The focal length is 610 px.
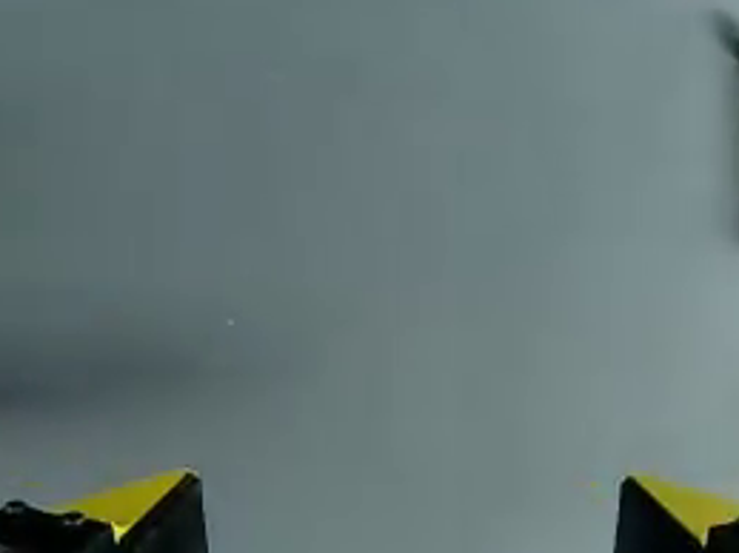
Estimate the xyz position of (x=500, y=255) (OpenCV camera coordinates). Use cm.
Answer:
(5.7, -0.9, 26.0)

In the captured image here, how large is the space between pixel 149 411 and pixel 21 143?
100 millimetres

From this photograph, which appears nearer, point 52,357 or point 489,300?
point 52,357

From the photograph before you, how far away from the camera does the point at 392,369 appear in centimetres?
23.8

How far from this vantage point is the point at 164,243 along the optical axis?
7.66 inches

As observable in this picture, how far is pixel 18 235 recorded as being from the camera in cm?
17.2

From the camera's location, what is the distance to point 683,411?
0.34m

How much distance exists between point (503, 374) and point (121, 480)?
16.8 cm

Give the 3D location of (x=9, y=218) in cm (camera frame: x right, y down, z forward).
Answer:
(-11.6, -1.9, 17.0)

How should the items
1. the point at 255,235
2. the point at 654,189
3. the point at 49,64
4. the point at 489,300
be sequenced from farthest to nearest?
the point at 654,189
the point at 489,300
the point at 255,235
the point at 49,64

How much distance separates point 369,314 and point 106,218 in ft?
0.34

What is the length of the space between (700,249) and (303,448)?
0.883 ft

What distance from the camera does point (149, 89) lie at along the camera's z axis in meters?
0.19

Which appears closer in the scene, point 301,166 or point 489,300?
point 301,166

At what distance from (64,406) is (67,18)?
12.9 centimetres

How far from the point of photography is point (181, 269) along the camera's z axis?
0.649ft

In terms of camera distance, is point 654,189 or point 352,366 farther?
point 654,189

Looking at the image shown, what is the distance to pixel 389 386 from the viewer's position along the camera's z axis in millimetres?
238

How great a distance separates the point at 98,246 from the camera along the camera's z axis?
18.4cm

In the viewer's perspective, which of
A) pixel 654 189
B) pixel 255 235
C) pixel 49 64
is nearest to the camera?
pixel 49 64

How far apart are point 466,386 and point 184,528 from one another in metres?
0.17

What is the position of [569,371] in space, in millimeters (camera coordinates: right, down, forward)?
(99, 48, 286)

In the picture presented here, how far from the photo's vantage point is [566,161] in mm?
275
